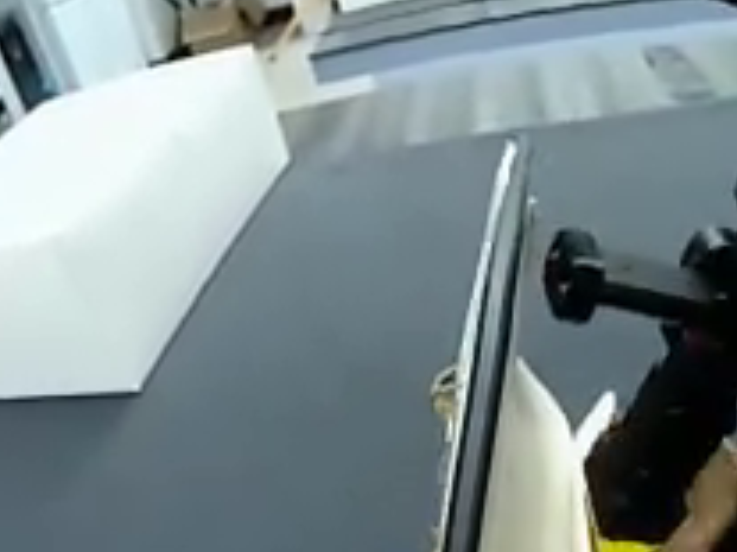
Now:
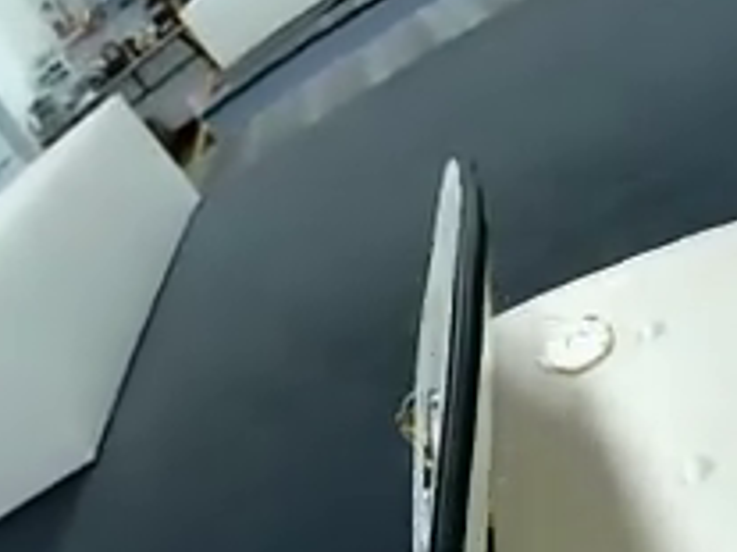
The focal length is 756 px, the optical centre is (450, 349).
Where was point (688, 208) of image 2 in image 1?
hidden
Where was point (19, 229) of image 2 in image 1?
[133, 168]
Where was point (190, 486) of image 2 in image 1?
[219, 462]
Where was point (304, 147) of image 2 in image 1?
[395, 164]
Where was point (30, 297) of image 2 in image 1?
[126, 235]
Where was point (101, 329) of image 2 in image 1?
[172, 275]
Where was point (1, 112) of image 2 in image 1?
out of view
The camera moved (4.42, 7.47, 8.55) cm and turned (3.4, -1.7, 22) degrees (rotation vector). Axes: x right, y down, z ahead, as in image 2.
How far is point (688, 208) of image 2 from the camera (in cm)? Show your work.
In image 1: hidden, so can't triangulate
Depth ≈ 31.7 cm
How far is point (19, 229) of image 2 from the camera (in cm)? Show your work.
In image 1: (133, 168)
Lens distortion: too large to triangulate
Depth ≈ 46.5 cm
